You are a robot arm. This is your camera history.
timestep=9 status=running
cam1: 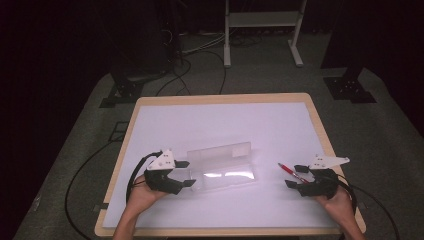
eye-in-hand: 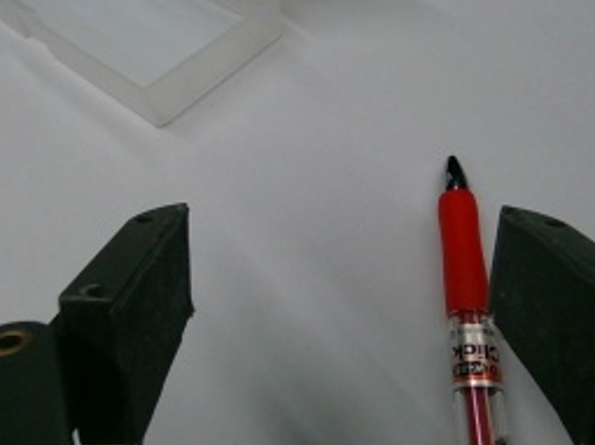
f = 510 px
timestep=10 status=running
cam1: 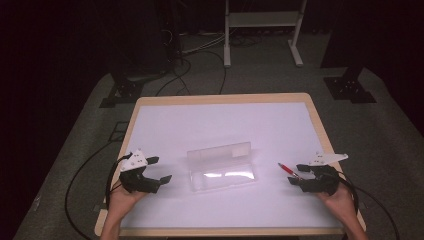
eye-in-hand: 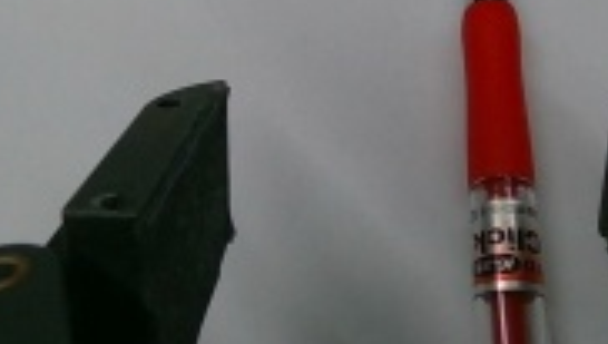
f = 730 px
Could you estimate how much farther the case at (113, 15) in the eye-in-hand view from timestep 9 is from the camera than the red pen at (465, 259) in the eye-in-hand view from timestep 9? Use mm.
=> 86
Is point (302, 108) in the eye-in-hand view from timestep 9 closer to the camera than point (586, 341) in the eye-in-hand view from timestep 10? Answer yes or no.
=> No.
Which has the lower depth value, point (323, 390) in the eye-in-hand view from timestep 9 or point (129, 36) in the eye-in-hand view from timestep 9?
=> point (323, 390) in the eye-in-hand view from timestep 9
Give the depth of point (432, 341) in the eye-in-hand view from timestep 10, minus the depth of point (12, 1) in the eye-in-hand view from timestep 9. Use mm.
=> -93
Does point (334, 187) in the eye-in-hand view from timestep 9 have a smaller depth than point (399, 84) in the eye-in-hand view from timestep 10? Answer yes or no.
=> No.
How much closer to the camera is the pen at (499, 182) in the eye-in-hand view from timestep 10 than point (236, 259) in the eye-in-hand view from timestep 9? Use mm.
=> 30
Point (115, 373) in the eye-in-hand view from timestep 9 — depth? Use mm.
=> 69
